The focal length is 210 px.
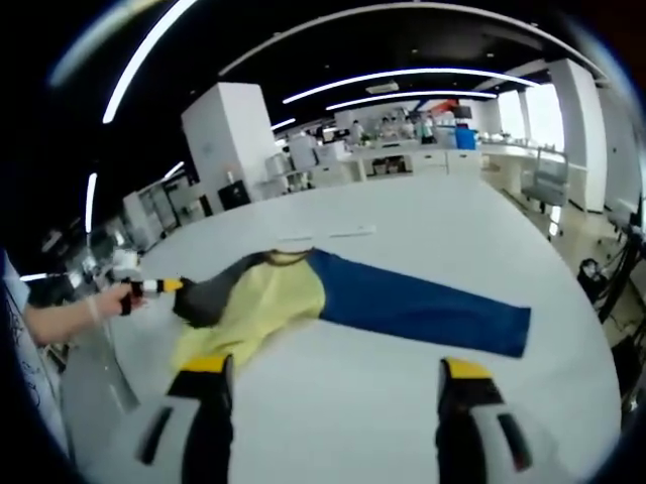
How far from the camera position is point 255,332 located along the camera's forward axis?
0.292m

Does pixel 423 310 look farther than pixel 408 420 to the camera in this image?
Yes

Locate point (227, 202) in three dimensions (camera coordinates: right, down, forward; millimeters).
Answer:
(-1482, -813, 2646)

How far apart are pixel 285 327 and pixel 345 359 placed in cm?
11.9

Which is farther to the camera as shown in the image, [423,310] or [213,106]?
[213,106]

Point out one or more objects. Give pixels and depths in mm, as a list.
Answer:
- garment (333, 297): 350 mm
- white table (424, 424): 149 mm

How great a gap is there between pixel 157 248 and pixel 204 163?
211.6 cm

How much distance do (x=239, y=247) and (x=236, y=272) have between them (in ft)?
0.661

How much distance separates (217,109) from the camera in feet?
6.911

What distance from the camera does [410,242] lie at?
44.5 cm

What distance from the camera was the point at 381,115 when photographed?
548.2 cm

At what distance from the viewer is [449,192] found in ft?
2.188

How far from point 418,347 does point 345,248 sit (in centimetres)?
29.9

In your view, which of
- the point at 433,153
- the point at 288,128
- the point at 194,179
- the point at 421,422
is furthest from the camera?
the point at 288,128

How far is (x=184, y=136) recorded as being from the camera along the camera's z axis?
96.22 inches

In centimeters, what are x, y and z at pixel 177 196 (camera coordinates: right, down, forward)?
(-456.8, -187.4, 478.7)

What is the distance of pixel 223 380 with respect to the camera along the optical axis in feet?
0.246

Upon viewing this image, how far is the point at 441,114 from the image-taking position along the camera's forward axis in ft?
14.547
